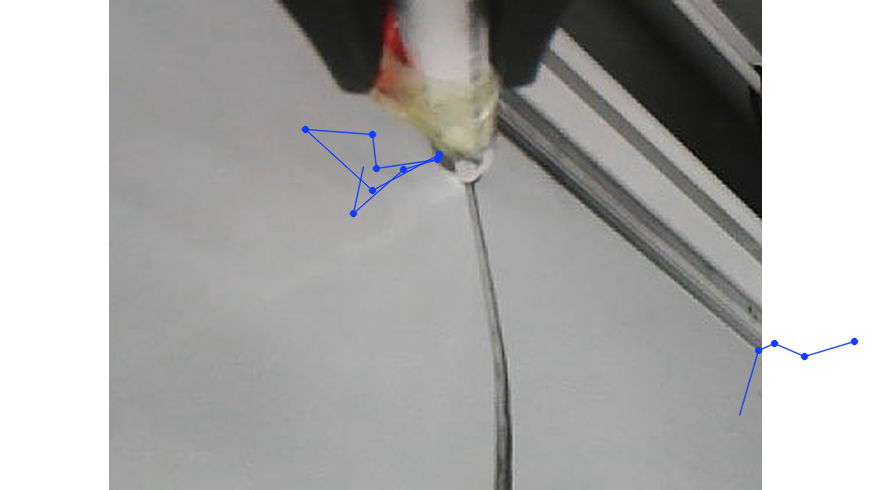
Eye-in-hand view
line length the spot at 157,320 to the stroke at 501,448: 7.3 cm
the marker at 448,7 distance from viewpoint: 9.4 cm
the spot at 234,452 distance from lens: 12.4 cm
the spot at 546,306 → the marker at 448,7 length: 12.9 cm
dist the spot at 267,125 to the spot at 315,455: 7.3 cm
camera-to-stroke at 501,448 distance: 16.8 cm
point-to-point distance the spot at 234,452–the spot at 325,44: 6.1 cm
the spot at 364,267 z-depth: 17.1 cm
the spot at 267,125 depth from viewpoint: 17.7 cm
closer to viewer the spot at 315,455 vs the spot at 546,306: the spot at 315,455
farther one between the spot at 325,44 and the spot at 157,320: the spot at 157,320
